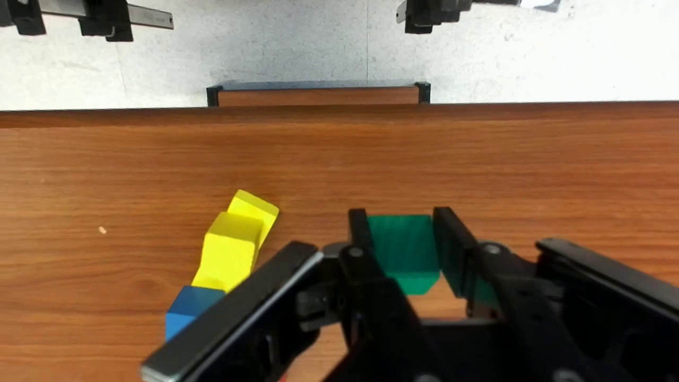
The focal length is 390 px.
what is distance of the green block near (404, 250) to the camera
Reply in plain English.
169 mm, roughly.
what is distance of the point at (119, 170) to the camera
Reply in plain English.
253 mm, roughly.
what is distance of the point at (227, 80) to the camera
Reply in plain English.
929 mm, roughly.
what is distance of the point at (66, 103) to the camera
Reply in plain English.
965 mm, roughly.
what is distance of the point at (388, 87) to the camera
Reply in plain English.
909 mm, roughly.
